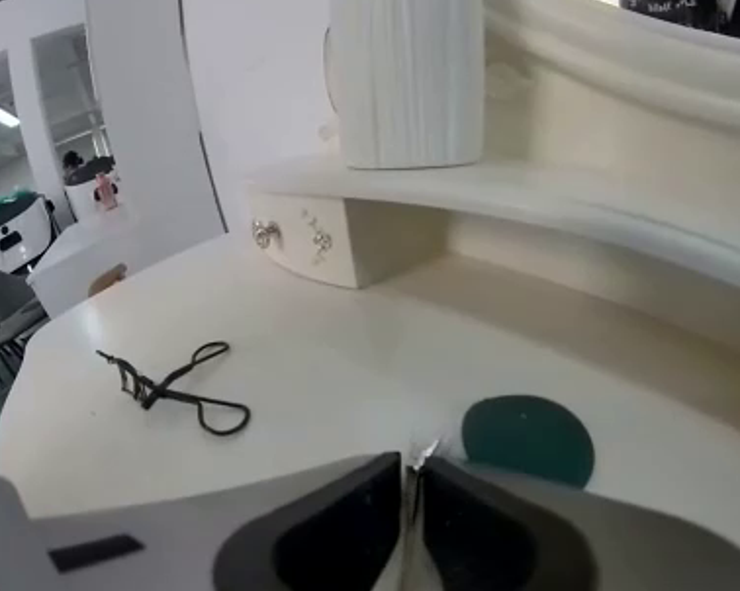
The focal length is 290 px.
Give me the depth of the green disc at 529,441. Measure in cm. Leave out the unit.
9.6
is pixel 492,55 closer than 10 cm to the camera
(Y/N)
N.
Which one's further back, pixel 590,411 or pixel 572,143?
pixel 572,143
